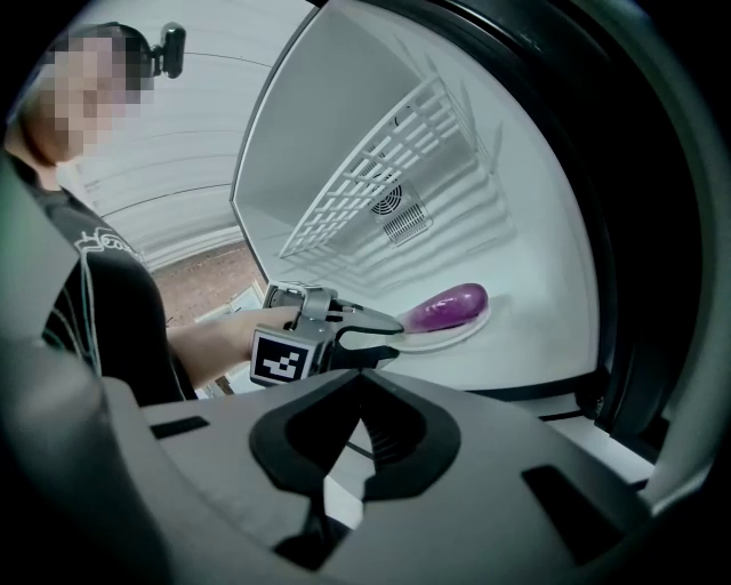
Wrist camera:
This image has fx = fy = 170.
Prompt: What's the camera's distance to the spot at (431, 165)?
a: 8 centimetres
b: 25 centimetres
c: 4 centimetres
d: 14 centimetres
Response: b

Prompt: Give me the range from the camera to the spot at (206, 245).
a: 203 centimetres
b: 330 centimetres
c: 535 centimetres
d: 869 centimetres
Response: a

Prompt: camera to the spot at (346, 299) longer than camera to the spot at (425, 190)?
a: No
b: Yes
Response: b

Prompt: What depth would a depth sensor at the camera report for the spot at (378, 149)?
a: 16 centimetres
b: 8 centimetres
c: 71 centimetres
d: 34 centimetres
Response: a

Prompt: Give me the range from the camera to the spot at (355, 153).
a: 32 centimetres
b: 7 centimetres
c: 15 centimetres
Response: c

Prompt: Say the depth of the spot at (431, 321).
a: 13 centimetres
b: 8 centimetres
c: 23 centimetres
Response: c

